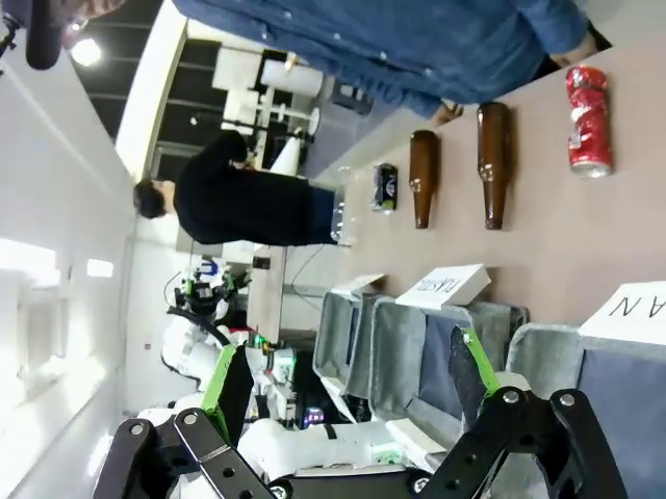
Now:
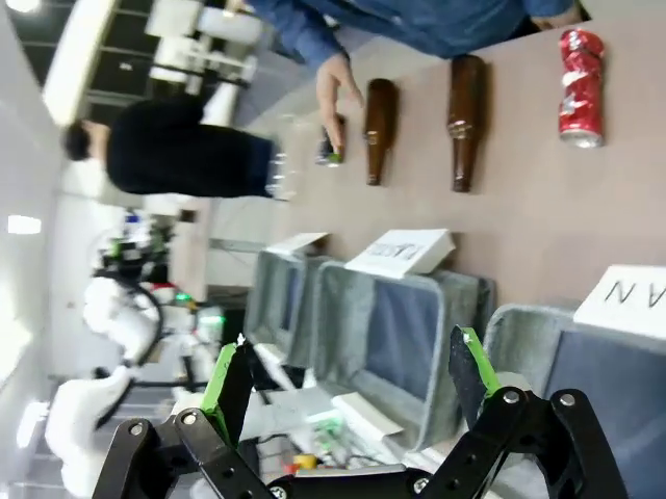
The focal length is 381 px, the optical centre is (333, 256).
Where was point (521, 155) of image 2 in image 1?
[544, 191]
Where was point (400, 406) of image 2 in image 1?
[446, 431]
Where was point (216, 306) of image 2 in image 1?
[289, 347]
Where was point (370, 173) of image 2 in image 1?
[417, 217]
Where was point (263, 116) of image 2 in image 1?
[330, 169]
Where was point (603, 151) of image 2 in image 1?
[612, 179]
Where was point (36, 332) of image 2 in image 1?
[111, 369]
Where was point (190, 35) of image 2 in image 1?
[255, 88]
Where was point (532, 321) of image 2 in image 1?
[554, 341]
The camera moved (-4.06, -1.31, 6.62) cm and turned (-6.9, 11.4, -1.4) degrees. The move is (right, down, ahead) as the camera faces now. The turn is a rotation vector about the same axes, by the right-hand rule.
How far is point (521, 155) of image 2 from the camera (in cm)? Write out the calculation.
Same point in image 1: (544, 191)
Lens distortion: too large to triangulate
Estimated depth ~ 42.5 cm
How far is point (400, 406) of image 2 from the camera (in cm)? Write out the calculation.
Same point in image 1: (446, 431)
Lens distortion: too large to triangulate
Estimated depth ~ 54.4 cm
